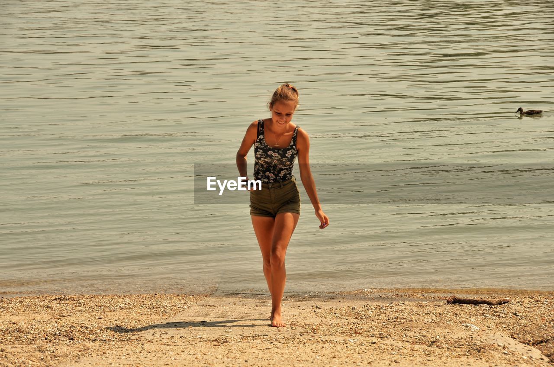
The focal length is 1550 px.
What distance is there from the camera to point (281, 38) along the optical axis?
71562 mm

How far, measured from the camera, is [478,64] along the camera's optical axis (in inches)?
2163

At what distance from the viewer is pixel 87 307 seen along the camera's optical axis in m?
14.4

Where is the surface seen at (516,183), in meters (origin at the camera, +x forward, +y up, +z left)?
(26.55, 0.00, -4.09)

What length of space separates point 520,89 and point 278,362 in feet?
117

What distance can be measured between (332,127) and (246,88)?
419 inches

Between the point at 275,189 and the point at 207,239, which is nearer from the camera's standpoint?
the point at 275,189

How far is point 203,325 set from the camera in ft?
41.8

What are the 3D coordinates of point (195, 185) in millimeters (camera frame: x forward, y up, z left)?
(26969, -26, 1416)

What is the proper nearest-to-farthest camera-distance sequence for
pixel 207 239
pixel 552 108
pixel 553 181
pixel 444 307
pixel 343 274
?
1. pixel 444 307
2. pixel 343 274
3. pixel 207 239
4. pixel 553 181
5. pixel 552 108

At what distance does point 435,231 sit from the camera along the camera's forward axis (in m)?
21.3

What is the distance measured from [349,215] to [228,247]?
3375mm

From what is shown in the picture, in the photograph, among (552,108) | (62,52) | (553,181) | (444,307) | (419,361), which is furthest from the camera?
(62,52)

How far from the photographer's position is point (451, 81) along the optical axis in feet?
159

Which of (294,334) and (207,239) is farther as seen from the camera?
(207,239)

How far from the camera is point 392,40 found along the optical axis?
67.6 metres

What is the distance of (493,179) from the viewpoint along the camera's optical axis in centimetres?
2702

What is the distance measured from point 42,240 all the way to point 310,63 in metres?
36.4

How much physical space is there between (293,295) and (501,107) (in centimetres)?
2557

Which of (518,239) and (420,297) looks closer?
(420,297)

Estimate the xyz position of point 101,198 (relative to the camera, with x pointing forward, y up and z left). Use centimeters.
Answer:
(2514, -24, 284)

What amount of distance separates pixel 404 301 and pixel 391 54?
44732 mm

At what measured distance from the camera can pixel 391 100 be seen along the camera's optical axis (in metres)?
42.8
